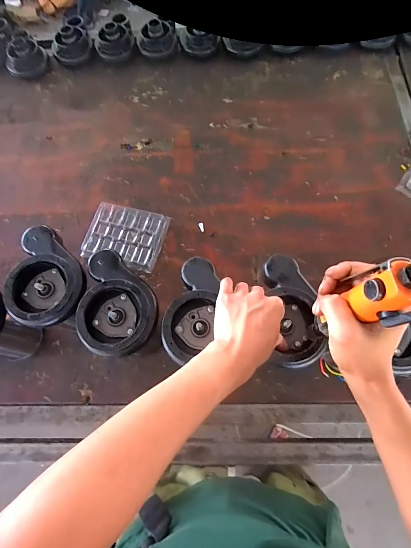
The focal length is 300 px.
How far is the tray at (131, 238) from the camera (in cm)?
69.6
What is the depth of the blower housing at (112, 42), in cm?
91.5
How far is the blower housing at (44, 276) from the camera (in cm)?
48.9
